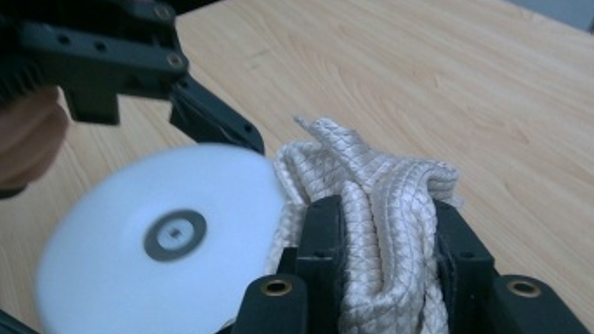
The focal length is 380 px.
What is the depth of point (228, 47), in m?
0.41
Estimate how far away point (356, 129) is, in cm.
31.8
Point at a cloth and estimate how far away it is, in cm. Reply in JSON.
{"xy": [374, 256], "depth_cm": 8.7}
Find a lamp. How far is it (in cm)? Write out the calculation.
Location: (157, 247)
Endpoints: (36, 302), (280, 210)
Apparent size = √((280 - 36)² + (302 - 210)²) = 261 px
Real size ≈ 7.2 cm
Depth = focal length · real size / apparent size = 380 · 7.2 / 261 = 10.5 cm
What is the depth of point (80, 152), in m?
0.32
